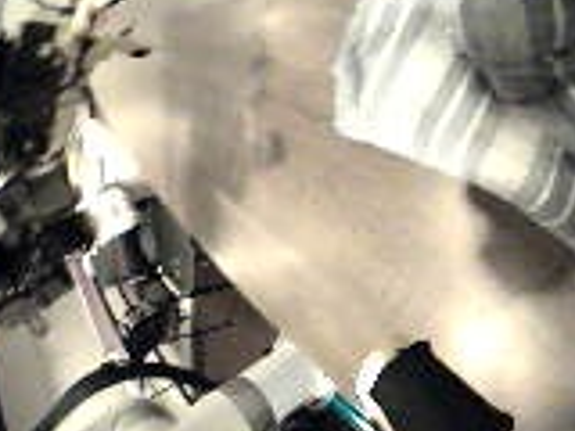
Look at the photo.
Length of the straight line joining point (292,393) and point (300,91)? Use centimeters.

Measured in 3D, the distance from point (292,393) to point (300,91) is 38.9 centimeters.

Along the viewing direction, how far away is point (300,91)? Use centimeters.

Point (300,91) lies at roughly 22.5 centimeters from the camera.

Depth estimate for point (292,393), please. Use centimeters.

The depth of point (292,393) is 34.8 centimeters.

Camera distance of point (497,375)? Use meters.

Seen from the camera, point (497,375) lies at a depth of 0.144 meters.

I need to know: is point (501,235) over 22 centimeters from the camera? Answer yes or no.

No.

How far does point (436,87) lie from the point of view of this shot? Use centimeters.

Point (436,87) sits 12.3 centimeters from the camera.

